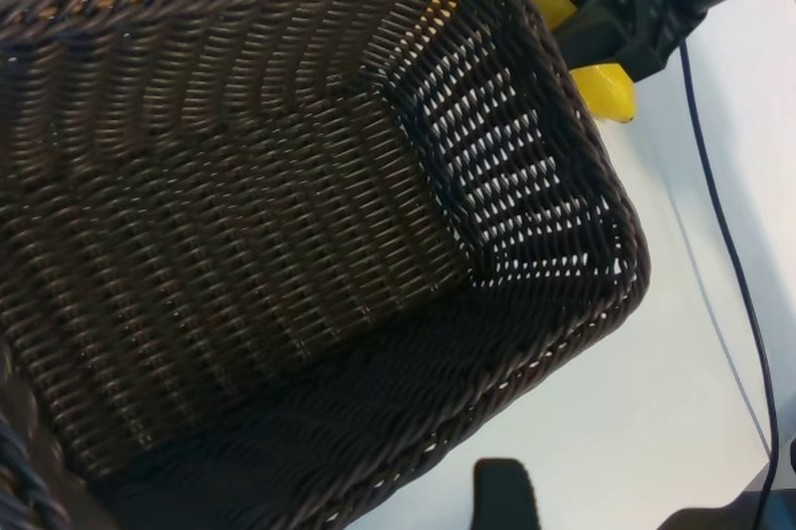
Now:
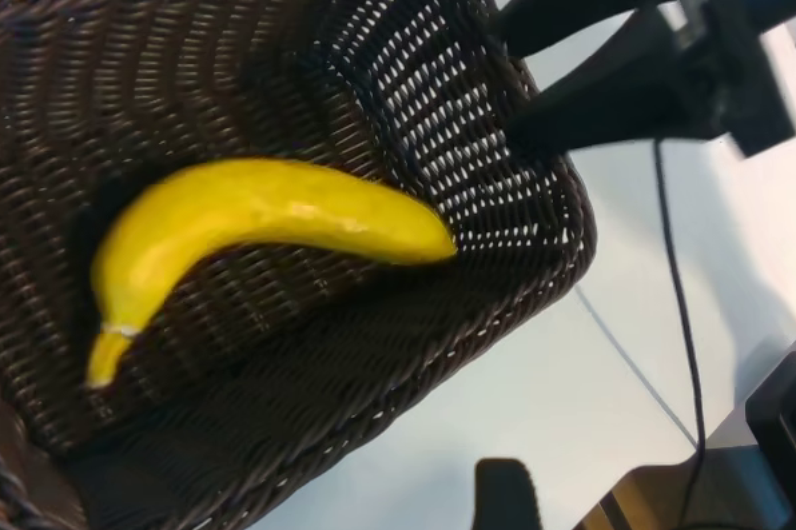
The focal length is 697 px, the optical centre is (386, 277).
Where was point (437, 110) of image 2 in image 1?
[484, 136]
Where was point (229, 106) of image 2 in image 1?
[273, 128]
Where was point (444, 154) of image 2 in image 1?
[490, 180]
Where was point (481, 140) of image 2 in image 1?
[530, 167]
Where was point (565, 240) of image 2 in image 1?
[618, 271]
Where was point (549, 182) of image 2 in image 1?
[600, 210]
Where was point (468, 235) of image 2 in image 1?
[513, 264]
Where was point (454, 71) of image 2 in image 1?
[503, 97]
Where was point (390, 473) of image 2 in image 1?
[431, 509]
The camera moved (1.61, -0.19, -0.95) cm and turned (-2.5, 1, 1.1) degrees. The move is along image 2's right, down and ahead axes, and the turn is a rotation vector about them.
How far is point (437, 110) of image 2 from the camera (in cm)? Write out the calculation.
Match in image 1: (484, 136)
Lens distortion: small
Corrected for the turn = (484, 136) rotated by (2.5, -1, -1.1) degrees = (469, 103)
Disparity in x = 469 - 437 = 32 px
Pixels from centre = 469 - 386 = 83 px
Depth = (focal length * move right - pixels from centre * move ahead) / disparity = (697 * 1.61 - 83 * (-0.95)) / 32 = (1122.17 - (-78.85)) / 32 = 1201.02 / 32 = 37.5 cm
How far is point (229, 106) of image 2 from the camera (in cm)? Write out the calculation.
Match in image 1: (273, 128)
Lens distortion: small
Corrected for the turn = (273, 128) rotated by (2.5, -1, -1.1) degrees = (256, 98)
Disparity in x = 256 - 229 = 27 px
Pixels from centre = 256 - 386 = -130 px
Depth = (focal length * move right - pixels from centre * move ahead) / disparity = (697 * 1.61 - (-130) * (-0.95)) / 27 = (1122.17 - 123.5) / 27 = 998.67 / 27 = 37.0 cm
